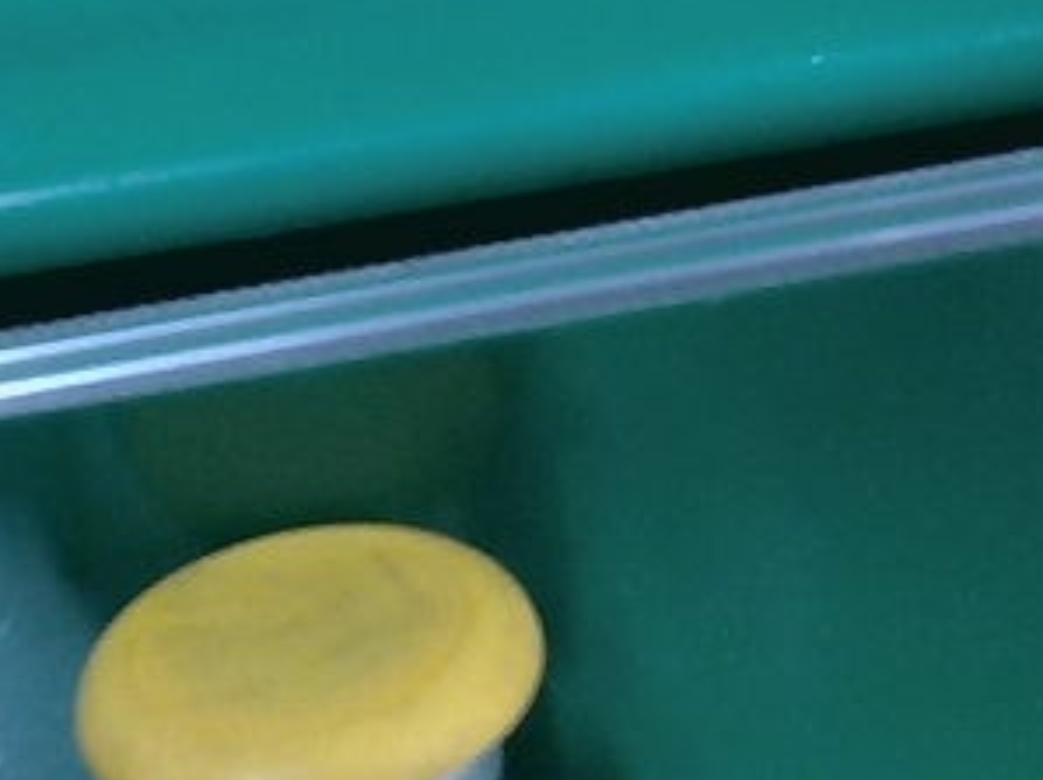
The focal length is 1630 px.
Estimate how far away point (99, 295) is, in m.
0.199
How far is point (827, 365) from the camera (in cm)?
14.5
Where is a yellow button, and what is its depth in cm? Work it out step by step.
Location: (309, 673)
Opposite edges: (85, 678), (540, 678)
Size in the image = 540 - 85 = 455 px
Physical size: about 4.0 cm
Depth = focal length * physical size / size in the image = 1630 * 4.0 / 455 = 14.3 cm
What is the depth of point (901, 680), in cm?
15.5
